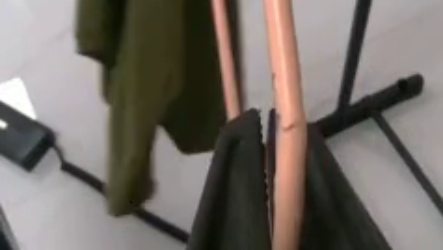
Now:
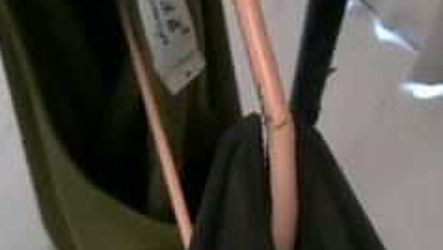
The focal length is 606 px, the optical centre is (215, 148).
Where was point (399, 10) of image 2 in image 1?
out of view
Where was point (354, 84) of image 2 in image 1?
out of view
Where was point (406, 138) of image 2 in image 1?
out of view
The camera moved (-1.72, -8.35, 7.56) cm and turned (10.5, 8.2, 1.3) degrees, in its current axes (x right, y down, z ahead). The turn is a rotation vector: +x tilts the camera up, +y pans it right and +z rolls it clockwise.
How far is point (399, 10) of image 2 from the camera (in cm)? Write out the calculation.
Match in image 1: out of view, so can't triangulate
Estimated depth ≈ 161.5 cm
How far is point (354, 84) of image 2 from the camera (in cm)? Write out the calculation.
Match in image 1: out of view, so can't triangulate
Estimated depth ≈ 156.2 cm
